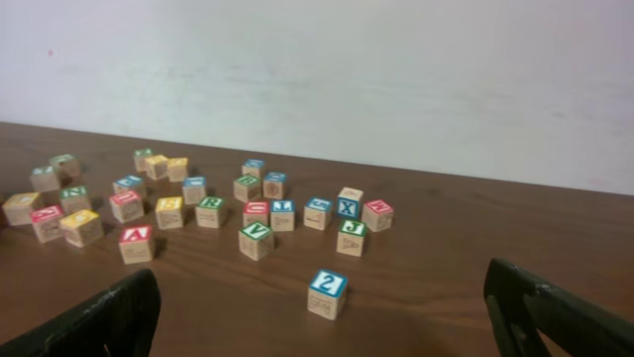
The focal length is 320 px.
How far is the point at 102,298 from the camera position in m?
0.074

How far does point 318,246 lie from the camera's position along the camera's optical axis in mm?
403

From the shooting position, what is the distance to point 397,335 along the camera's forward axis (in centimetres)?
29.5

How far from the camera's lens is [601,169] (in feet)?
1.818

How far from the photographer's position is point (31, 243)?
15.08 inches

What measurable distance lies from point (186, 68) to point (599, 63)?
697mm

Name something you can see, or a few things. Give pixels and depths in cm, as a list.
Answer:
- white wall (397, 80): 55.6 cm

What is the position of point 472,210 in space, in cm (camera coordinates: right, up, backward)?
(24.5, -5.3, -49.6)

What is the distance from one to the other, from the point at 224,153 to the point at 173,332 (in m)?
0.413

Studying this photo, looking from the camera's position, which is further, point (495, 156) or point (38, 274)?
point (495, 156)

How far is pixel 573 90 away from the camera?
20.12 inches

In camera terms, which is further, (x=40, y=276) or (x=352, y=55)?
(x=352, y=55)

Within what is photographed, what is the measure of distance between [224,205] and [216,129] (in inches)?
10.88

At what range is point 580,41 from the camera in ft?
1.581

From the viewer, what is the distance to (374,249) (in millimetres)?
402

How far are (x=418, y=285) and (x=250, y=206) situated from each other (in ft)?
0.739

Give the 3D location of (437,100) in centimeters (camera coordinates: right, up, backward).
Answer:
(21.5, 13.2, -55.7)
